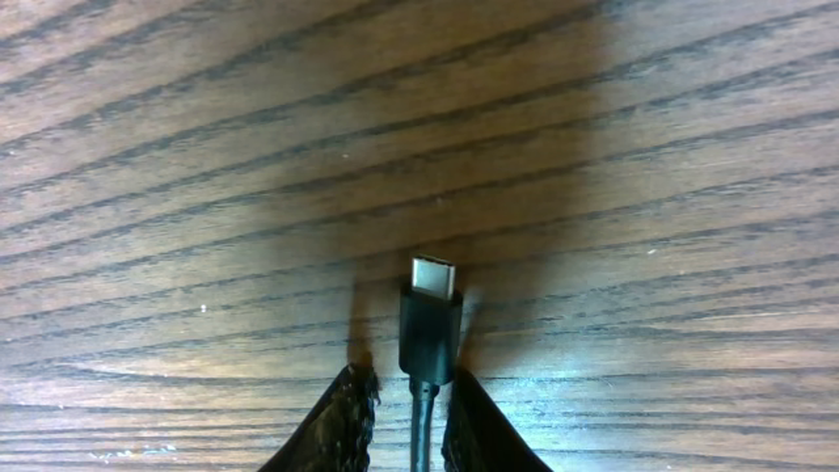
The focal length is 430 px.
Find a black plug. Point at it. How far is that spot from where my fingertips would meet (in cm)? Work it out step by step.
Where the fingertips would meet: at (414, 390), depth ≈ 9.5 cm
Black plug: at (433, 302), depth ≈ 8.2 cm
Forward = object depth − fingertip depth = 8.2 − 9.5 = -1.3 cm
Right of the fingertips ≈ 0.4 cm
Down from the fingertips ≈ -2.2 cm
Distance = √(forward² + right² + down²) = √((-1.3)² + 0.4² + (-2.2)²) = 2.6 cm
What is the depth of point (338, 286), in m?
0.09
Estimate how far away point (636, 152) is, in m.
0.07
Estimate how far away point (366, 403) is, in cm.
8.5
